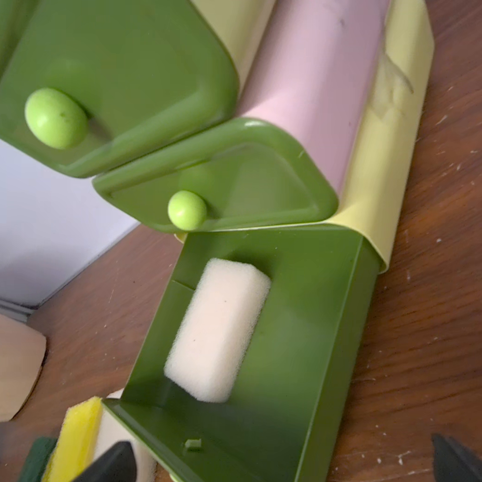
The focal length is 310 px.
Prompt: Distance between end-effector fingertips and the sponge at (220, 318)? Report lengths in centimeters. Answer in JSON.
Response: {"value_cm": 19.4}

